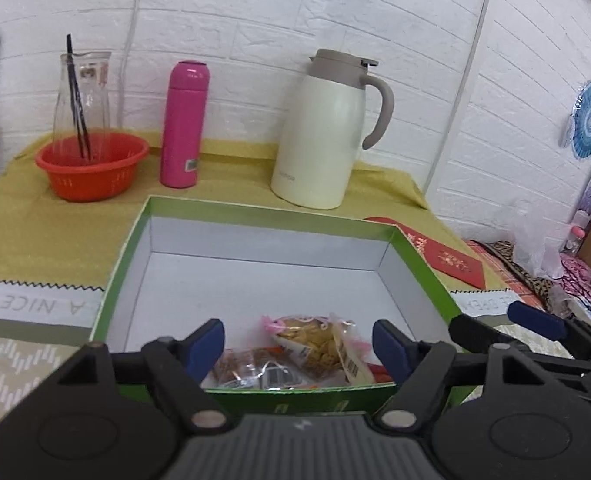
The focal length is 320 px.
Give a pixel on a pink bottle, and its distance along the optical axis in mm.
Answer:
[184, 124], 439 mm

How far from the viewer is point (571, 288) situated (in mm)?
683

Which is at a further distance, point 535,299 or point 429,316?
point 535,299

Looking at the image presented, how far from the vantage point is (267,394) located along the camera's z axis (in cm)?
15.1

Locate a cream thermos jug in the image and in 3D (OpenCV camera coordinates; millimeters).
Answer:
(330, 130), at (52, -165, 469)

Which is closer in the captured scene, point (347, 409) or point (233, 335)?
point (347, 409)

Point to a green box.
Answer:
(130, 256)

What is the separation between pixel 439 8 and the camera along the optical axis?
0.48m

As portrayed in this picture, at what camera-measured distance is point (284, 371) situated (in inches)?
7.38

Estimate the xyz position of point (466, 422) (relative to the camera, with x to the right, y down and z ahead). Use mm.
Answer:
(35, 37, 52)

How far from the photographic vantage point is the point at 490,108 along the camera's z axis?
628 mm

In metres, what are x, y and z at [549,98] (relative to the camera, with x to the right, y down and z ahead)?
(0.718, -0.410, 0.644)

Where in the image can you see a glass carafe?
(94, 113)

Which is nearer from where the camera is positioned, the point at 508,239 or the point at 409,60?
the point at 409,60

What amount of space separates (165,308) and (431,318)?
0.806ft

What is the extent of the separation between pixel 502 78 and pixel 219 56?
63.8 centimetres

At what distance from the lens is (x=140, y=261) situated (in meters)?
0.28

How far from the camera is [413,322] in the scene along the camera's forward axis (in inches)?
12.19

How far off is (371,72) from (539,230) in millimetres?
651

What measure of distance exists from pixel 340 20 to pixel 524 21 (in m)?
0.51

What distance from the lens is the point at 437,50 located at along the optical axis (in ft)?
1.76
